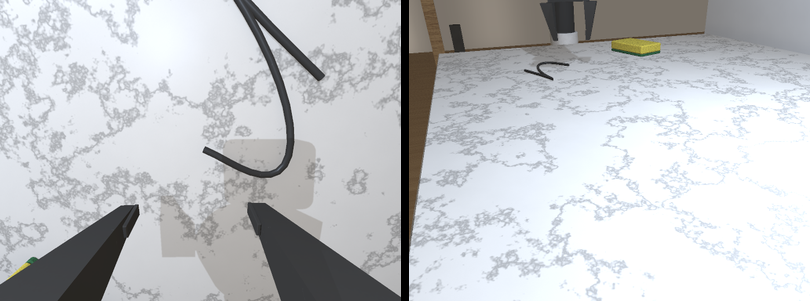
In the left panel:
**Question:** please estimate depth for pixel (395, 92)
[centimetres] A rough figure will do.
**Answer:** 14 centimetres

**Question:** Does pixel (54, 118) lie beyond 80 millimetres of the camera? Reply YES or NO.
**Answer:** YES

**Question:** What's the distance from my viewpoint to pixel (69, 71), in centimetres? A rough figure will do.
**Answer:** 15 centimetres

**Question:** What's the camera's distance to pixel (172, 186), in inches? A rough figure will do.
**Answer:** 7 inches

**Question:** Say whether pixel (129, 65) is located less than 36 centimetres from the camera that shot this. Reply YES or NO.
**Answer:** YES

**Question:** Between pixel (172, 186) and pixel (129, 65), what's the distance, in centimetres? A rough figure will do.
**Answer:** 10 centimetres

